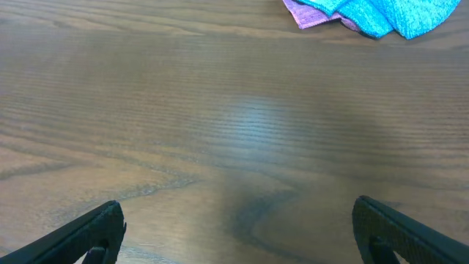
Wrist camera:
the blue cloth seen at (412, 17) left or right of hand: right
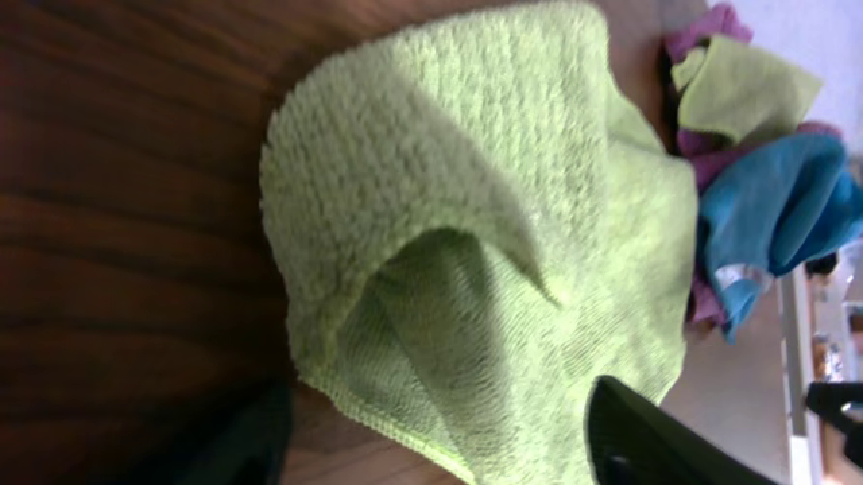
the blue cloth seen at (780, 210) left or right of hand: right
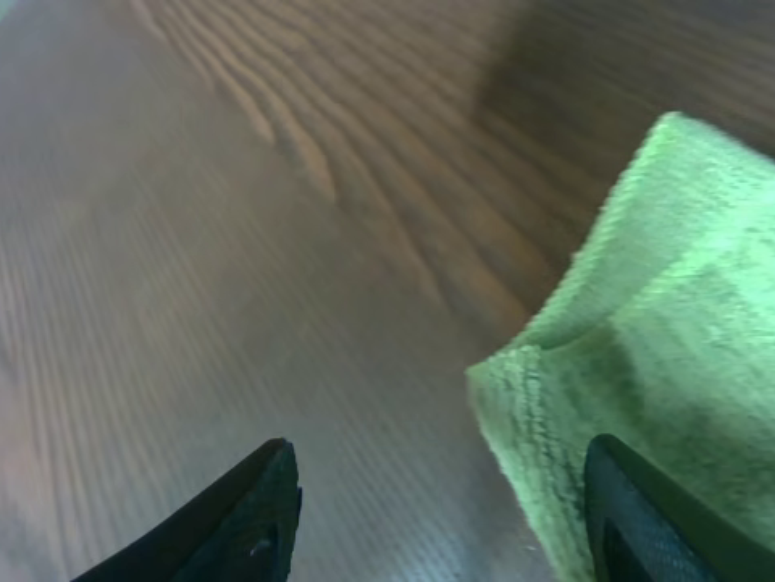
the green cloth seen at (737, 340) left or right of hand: right
